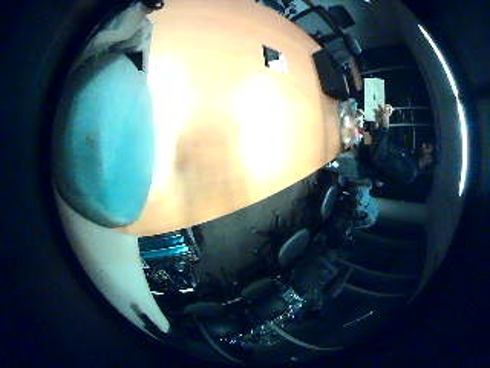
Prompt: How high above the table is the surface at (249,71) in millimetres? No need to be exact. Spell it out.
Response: Zero millimetres.

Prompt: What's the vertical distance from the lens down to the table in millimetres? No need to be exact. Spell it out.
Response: Three hundred eighty-nine millimetres.

